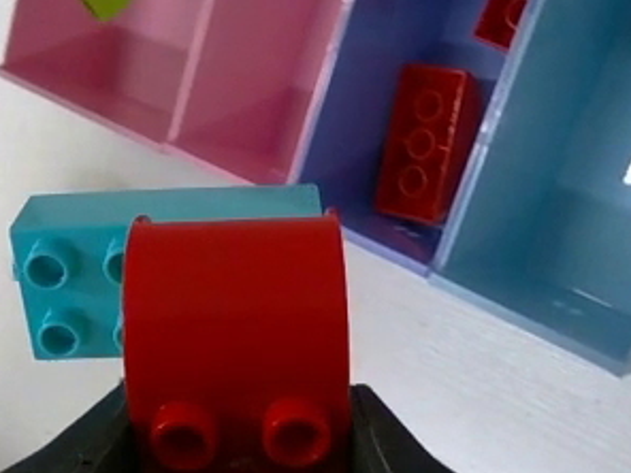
Are the camera and pixel [450, 158] more than 16 centimetres apart?
Yes.
Please tell me the depth of pixel [418, 318] as seen from the camera. Report lengths in cm. No need to be exact. Tell me briefly.
38 centimetres, roughly.
Find the real distance, not the image one, between pixel [450, 158] and pixel [158, 209]. Report lengths in cm. No need to be exact. Tell me briefly.
About 20 centimetres apart.
Which lies at the greater depth: pixel [565, 282] or pixel [252, 233]? Tell me briefly.
Pixel [565, 282].
I want to know how far pixel [158, 209] is from the camera. Report lengths in cm. No need to be exact. Tell me briefly.
Estimated at 17 centimetres.
How far back from the lens is pixel [35, 414]? Report lengths in cm. No need to be exact. Answer in a sentence.
That's 56 centimetres.
